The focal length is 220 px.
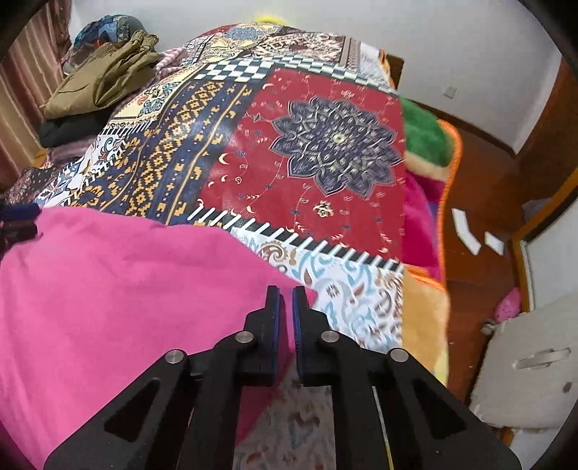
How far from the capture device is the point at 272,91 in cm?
20.1

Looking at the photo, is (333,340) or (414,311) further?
(414,311)

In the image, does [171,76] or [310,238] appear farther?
[171,76]

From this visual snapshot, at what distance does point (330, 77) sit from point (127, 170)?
25.1 centimetres

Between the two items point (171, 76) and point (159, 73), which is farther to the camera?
point (159, 73)

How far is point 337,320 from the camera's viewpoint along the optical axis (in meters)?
0.116

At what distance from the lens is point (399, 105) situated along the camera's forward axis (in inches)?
8.03

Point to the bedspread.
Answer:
[307,145]

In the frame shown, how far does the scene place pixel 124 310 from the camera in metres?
0.090

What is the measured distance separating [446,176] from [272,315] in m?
0.266

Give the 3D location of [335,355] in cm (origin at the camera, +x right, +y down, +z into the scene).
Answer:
(1.8, 3.9, 6.7)

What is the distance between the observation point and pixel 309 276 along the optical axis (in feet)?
0.436

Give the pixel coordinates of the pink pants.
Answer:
(108, 289)

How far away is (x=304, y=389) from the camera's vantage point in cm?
9.2

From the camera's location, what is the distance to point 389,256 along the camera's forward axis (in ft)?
0.453

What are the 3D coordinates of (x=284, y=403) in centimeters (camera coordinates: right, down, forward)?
(0.1, 8.0, 8.9)

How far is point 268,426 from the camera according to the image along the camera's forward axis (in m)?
0.082

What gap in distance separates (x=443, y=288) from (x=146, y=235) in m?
0.252

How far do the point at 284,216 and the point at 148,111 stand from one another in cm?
21.8
